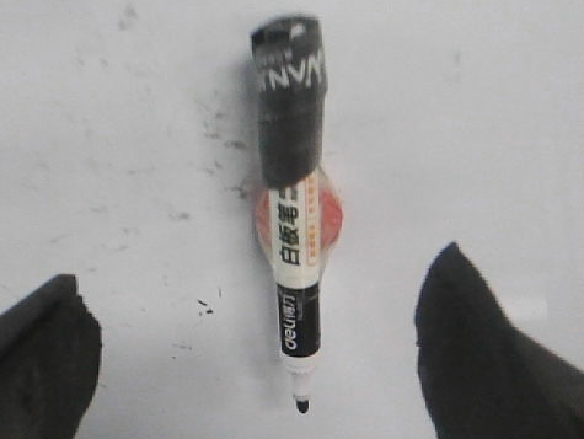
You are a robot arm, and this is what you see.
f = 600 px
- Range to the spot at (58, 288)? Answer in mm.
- About 103 mm
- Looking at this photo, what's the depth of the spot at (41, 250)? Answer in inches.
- About 9.0 in
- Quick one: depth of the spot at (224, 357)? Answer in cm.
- About 25.2 cm
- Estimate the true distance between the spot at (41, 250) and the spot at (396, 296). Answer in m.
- About 0.138 m
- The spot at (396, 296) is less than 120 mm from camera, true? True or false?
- False
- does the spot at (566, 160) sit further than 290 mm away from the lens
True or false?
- False
